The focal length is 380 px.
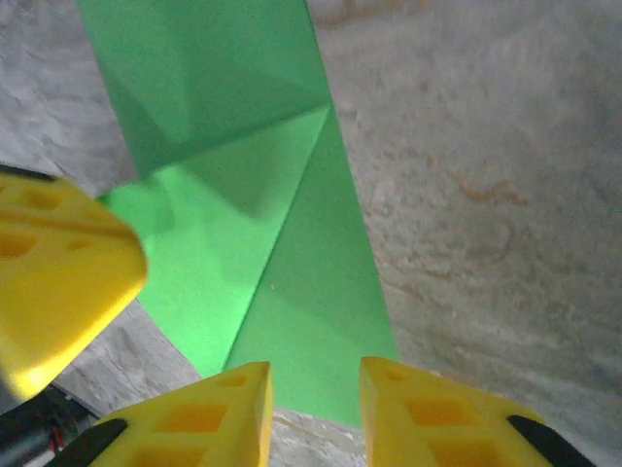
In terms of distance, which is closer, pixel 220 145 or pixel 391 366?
pixel 391 366

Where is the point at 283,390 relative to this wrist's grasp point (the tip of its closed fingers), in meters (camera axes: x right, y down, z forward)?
(-0.012, 0.022, 0.046)

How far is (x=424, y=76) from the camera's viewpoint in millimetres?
78

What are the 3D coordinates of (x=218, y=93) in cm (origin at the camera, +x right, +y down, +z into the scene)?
(-2.9, -4.3, 11.6)

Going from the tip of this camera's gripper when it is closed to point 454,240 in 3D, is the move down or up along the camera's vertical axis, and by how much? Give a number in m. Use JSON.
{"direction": "up", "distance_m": 0.034}

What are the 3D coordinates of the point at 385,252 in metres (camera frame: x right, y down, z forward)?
(0.018, 0.005, 0.096)

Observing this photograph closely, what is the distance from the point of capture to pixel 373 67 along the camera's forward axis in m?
0.084

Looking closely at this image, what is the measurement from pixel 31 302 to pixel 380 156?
0.277 feet

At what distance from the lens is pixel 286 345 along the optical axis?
0.131 m

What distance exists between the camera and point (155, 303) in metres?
0.184

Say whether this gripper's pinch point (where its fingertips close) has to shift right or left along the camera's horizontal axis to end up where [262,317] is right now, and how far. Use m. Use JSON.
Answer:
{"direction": "left", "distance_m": 0.019}

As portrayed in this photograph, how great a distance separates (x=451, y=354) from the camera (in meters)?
0.093

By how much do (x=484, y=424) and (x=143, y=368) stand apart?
0.680 feet

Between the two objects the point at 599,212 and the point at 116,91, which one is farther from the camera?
the point at 116,91

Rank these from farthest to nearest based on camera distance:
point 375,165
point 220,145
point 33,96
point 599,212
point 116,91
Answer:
point 33,96 > point 116,91 > point 220,145 > point 375,165 > point 599,212

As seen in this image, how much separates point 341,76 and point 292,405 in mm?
113

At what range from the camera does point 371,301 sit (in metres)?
0.103

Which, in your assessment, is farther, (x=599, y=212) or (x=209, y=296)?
(x=209, y=296)

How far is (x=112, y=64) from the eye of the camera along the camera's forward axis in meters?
0.147

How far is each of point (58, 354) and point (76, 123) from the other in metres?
0.133

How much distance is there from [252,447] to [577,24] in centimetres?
9.1

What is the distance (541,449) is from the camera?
0.055m

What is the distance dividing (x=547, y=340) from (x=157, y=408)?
0.078 metres

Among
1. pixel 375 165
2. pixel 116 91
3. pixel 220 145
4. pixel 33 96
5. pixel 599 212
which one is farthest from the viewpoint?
pixel 33 96

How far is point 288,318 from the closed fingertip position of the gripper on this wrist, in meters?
0.035

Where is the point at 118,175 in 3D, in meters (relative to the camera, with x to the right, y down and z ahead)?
(-0.087, -0.026, 0.170)

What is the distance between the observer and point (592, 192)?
66 millimetres
